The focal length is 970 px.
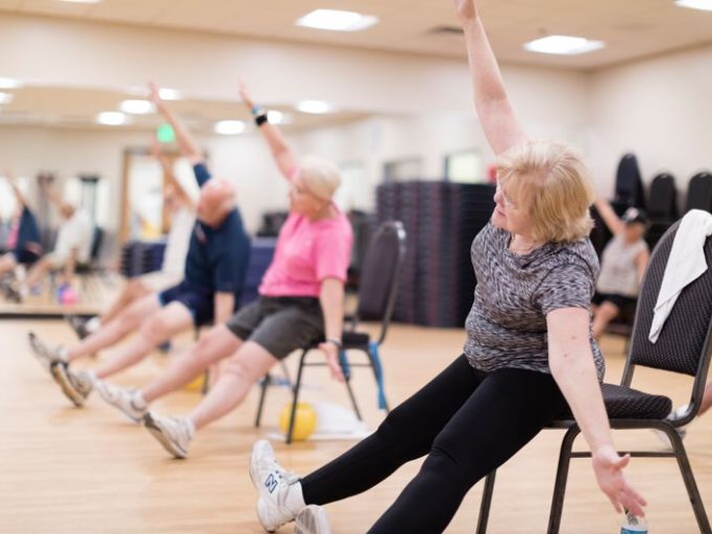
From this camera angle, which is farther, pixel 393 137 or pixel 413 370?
pixel 393 137

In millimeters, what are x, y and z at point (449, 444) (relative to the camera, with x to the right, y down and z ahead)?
(191, 363, 1982)

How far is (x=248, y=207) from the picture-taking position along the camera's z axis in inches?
546

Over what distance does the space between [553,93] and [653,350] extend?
885 cm

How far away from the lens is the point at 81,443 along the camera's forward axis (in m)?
3.86

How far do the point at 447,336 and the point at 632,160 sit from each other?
2.80 metres

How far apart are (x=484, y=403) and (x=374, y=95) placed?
8477 mm

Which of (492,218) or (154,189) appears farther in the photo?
(154,189)

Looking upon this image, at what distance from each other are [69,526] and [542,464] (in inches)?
70.7

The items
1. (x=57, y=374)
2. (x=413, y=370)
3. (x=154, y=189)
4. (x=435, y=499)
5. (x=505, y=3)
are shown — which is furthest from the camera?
(x=154, y=189)

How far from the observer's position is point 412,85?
10.4 metres

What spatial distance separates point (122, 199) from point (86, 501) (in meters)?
8.75

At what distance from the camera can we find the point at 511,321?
6.91ft

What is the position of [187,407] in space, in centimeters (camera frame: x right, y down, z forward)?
(-84, 70, 484)

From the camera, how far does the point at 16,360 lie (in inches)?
259

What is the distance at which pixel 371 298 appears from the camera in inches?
172

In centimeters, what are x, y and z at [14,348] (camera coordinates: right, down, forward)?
(-256, 61, 725)

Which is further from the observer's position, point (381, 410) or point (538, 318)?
point (381, 410)

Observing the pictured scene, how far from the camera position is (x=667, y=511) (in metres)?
2.99

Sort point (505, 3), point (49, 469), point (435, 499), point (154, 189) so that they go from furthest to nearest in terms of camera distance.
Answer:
point (154, 189), point (505, 3), point (49, 469), point (435, 499)

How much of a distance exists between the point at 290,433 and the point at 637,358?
175 cm

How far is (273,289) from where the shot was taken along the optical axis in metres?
3.95

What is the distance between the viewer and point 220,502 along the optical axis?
298cm
